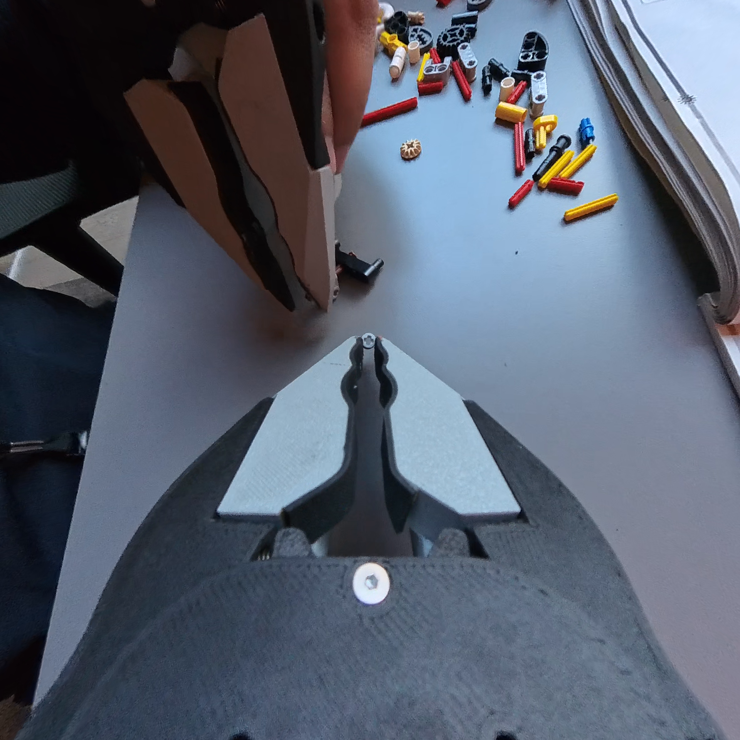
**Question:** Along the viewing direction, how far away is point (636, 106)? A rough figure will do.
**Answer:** About 0.15 m

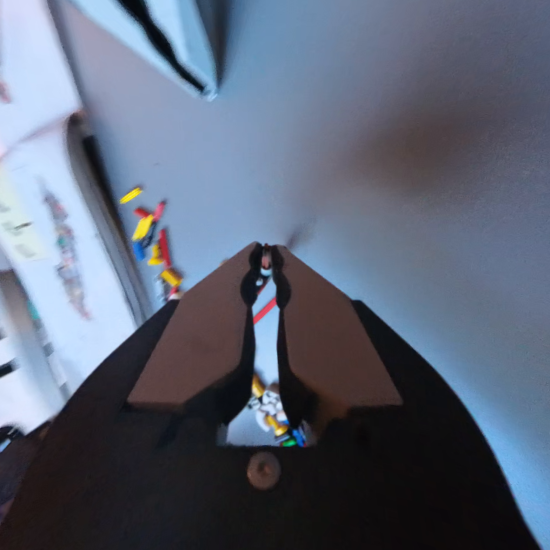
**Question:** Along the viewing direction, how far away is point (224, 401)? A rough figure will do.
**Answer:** About 0.07 m

